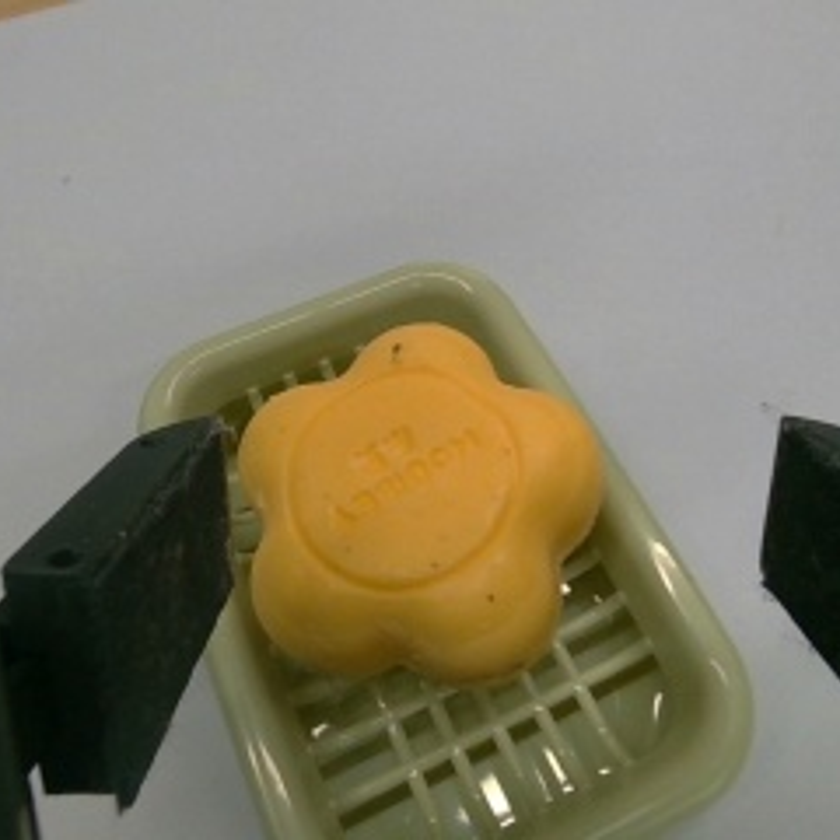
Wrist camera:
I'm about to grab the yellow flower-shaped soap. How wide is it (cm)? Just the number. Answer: 5.7
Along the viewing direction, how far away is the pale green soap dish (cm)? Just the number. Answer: 13.9
